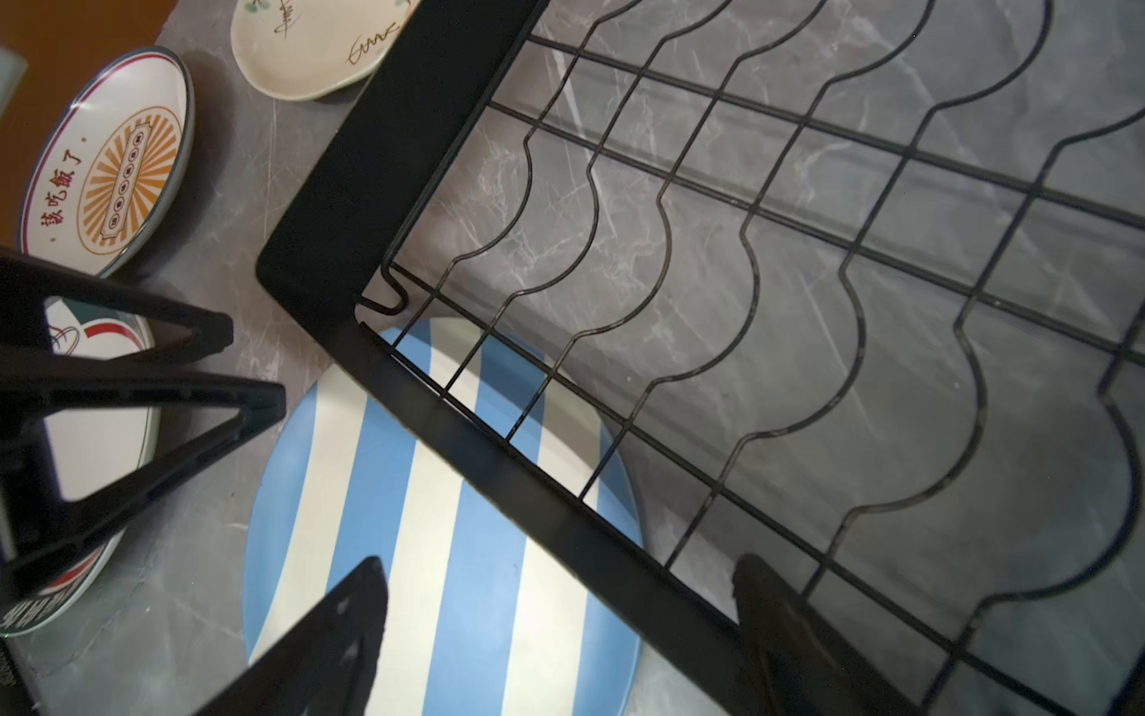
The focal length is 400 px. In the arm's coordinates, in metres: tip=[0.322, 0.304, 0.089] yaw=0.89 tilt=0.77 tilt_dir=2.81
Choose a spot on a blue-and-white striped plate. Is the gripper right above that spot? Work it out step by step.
Blue-and-white striped plate: pixel (503, 639)
Spot straight below the gripper: (619, 528)
Offset right in the image ≈ -0.052 m
Offset up in the image ≈ -0.045 m
Image right, in the arm's axes = (cos(yaw), sin(yaw)) = (cos(0.89), sin(0.89)) = (0.629, 0.777)
Image up, in the arm's axes = (-sin(yaw), cos(yaw)) = (-0.777, 0.629)
Move = offset right × image right + offset up × image up = -0.052 × (0.629, 0.777) + (-0.045) × (-0.777, 0.629) = (0.002, -0.069) m
Goal = tip + move = (0.322, 0.304) + (0.002, -0.069) = (0.324, 0.235) m
Length of the move = √(0.002² + (-0.069)²) = 0.069 m
Lined up (within 0.02 m)? 0.069 ≥ 0.02, so no
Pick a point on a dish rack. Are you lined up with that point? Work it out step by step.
Dish rack: pixel (328, 259)
Spot straight below the gripper: (619, 528)
Offset right in the image ≈ -0.141 m
Offset up in the image ≈ 0.117 m
Image right, in the arm's axes = (cos(yaw), sin(yaw)) = (cos(0.89), sin(0.89)) = (0.629, 0.777)
Image up, in the arm's axes = (-sin(yaw), cos(yaw)) = (-0.777, 0.629)
Move = offset right × image right + offset up × image up = -0.141 × (0.629, 0.777) + 0.117 × (-0.777, 0.629) = (-0.180, -0.036) m
Goal = tip + move = (0.322, 0.304) + (-0.180, -0.036) = (0.142, 0.268) m
Length of the move = √((-0.180)² + (-0.036)²) = 0.184 m
Lined up (within 0.02 m)? 0.184 ≥ 0.02, so no
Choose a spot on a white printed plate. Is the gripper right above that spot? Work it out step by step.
White printed plate: pixel (304, 46)
Spot straight below the gripper: (619, 528)
Offset right in the image ≈ -0.219 m
Offset up in the image ≈ 0.295 m
Image right, in the arm's axes = (cos(yaw), sin(yaw)) = (cos(0.89), sin(0.89)) = (0.629, 0.777)
Image up, in the arm's axes = (-sin(yaw), cos(yaw)) = (-0.777, 0.629)
Move = offset right × image right + offset up × image up = -0.219 × (0.629, 0.777) + 0.295 × (-0.777, 0.629) = (-0.367, 0.015) m
Goal = tip + move = (0.322, 0.304) + (-0.367, 0.015) = (-0.045, 0.319) m
Length of the move = √((-0.367)² + 0.015²) = 0.367 m
Lined up (within 0.02 m)? 0.367 ≥ 0.02, so no
